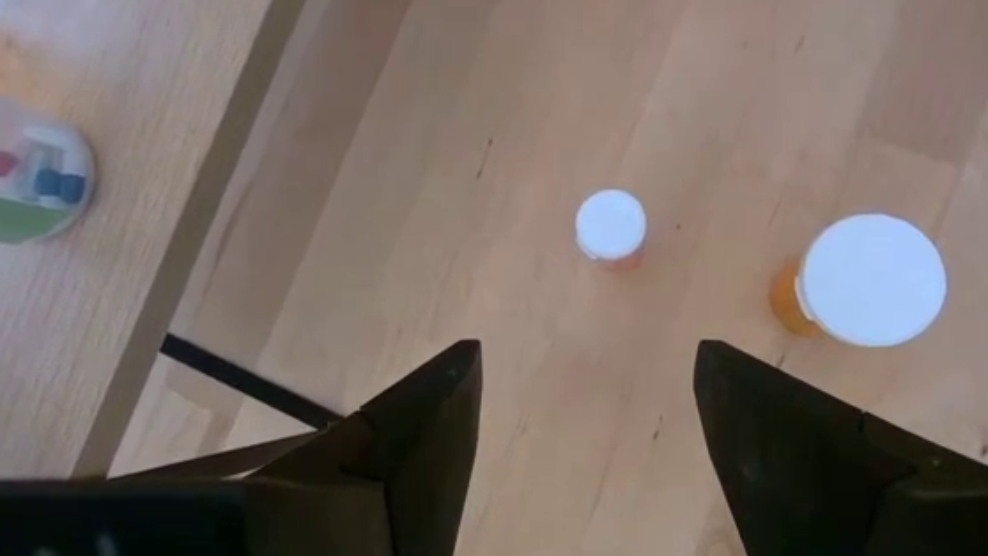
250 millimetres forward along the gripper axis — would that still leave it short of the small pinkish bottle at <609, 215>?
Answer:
no
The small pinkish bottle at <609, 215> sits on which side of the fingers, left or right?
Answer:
Going by the photo, right.
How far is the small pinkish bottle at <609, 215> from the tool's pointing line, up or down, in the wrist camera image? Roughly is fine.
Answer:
It's 2 millimetres up.
